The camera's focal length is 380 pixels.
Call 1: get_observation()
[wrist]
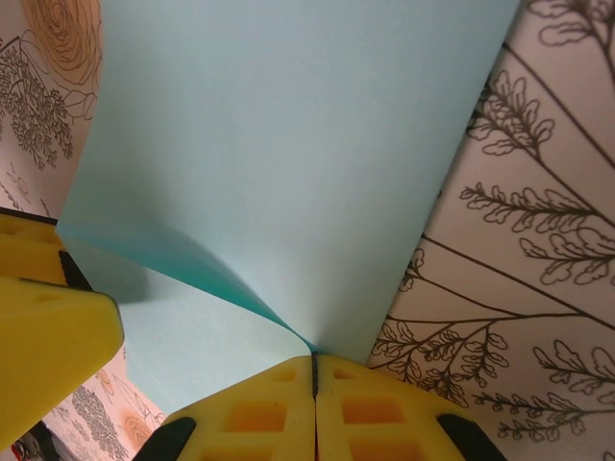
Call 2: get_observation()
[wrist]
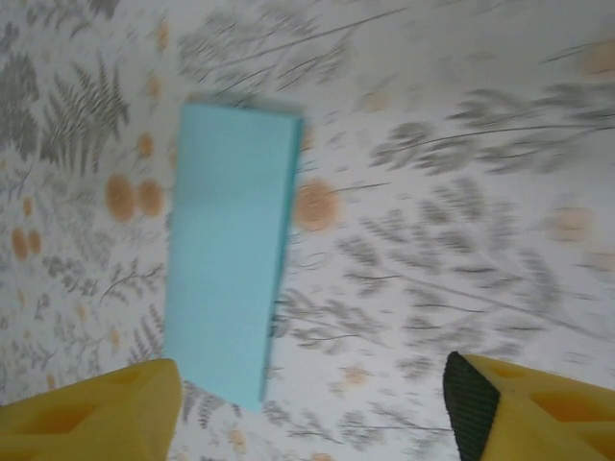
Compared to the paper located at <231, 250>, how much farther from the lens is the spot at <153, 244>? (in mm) About 48 mm.
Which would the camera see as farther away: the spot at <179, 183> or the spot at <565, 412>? The spot at <179, 183>.
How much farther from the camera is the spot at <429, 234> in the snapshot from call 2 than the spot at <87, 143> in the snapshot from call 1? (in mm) 61 mm.
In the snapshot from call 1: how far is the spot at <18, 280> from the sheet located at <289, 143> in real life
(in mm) About 71 mm.
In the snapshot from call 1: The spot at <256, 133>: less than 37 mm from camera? Nope.
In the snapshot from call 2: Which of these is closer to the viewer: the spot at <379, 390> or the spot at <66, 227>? The spot at <379, 390>.
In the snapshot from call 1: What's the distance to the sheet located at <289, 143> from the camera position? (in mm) About 76 mm.
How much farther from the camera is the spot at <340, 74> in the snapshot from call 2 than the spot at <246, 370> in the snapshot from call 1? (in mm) 83 mm.
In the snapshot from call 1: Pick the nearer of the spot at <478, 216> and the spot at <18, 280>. The spot at <478, 216>.
